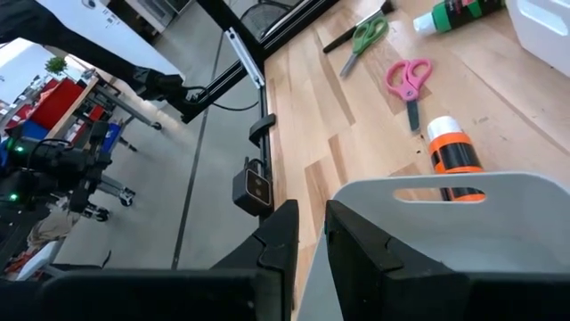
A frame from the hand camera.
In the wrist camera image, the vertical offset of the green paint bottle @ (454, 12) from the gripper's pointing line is 10.1 cm up.
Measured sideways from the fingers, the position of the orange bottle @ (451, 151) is 12.6 cm to the right.
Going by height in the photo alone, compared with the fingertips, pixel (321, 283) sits lower.
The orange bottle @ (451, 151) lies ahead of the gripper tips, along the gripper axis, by 12.9 cm.
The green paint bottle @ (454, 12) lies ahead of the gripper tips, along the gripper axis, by 27.9 cm.
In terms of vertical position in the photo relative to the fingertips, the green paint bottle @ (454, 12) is further up.
